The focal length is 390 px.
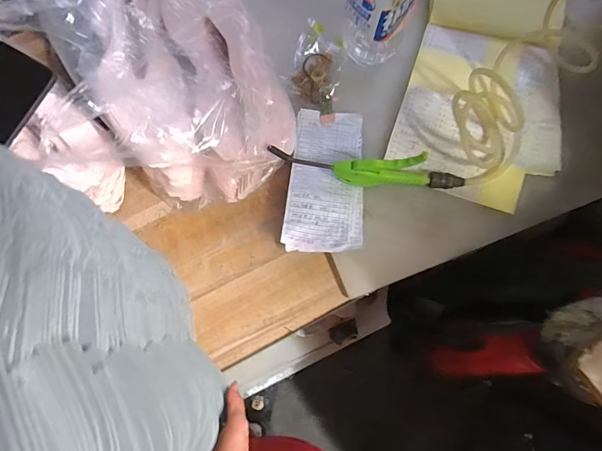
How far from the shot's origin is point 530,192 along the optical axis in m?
0.539

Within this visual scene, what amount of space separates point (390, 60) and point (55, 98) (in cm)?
44.0

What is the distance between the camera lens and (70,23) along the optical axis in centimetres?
46.3

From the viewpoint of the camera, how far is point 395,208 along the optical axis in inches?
22.28

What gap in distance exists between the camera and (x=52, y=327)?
23.4 cm

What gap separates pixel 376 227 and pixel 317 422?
0.754 meters

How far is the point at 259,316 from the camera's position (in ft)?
1.724

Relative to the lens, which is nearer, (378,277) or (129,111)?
(129,111)

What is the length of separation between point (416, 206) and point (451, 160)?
0.263ft

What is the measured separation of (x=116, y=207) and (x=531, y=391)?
1.407 metres

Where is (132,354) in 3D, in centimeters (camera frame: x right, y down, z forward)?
(-13.1, 10.2, 30.6)

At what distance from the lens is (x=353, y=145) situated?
55.0 cm

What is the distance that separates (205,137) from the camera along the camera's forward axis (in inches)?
17.37

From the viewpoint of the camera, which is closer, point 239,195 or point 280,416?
point 239,195

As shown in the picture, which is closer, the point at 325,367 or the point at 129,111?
the point at 129,111

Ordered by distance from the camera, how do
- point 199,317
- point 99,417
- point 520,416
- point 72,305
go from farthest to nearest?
1. point 520,416
2. point 199,317
3. point 72,305
4. point 99,417

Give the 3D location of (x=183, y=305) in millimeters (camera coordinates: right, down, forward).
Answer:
(-147, 100, 488)

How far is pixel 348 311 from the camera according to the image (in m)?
0.892

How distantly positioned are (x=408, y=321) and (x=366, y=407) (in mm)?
523

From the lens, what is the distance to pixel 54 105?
1.462ft

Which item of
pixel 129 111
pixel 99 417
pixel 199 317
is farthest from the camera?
pixel 199 317

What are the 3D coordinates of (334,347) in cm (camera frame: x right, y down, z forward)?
(8.6, 30.9, 96.9)

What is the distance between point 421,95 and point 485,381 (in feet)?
3.054
